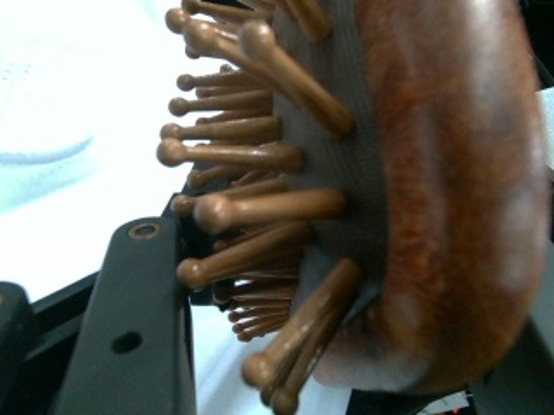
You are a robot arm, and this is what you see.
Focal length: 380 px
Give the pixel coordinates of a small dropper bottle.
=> not found
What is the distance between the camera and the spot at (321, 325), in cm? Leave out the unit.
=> 6.6
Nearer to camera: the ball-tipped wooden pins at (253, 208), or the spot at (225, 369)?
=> ball-tipped wooden pins at (253, 208)
